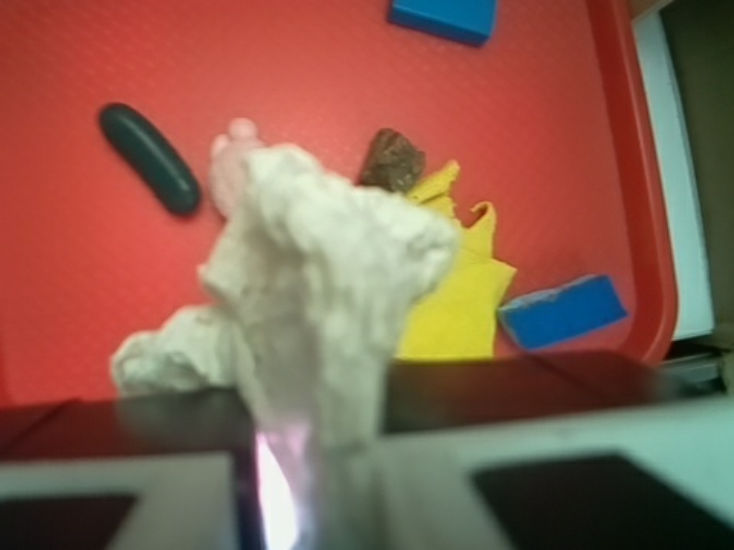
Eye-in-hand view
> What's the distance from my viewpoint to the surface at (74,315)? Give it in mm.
about 268 mm
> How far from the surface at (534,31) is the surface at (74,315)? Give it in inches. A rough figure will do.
about 13 in
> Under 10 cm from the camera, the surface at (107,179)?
no
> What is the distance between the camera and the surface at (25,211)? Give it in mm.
about 260 mm
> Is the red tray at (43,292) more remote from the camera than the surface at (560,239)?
no
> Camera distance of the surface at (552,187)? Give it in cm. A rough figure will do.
about 33 cm
